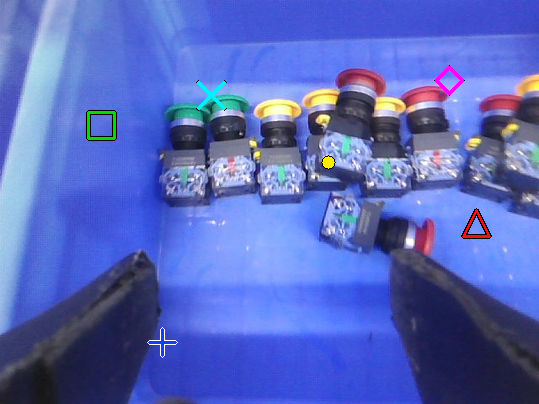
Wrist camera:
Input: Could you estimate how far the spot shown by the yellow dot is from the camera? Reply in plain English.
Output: Roughly 0.287 m.
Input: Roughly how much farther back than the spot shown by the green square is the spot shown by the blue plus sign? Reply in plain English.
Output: 0.066 m behind.
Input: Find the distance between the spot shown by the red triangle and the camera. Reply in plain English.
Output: About 0.325 m.
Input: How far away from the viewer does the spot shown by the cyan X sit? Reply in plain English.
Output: Roughly 0.364 m.
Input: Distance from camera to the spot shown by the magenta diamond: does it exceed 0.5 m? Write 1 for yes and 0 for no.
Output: 0
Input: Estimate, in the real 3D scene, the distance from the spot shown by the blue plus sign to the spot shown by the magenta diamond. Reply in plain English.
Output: Straight line: 0.319 m.
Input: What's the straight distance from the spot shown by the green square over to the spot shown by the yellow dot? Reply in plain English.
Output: Just about 0.146 m.
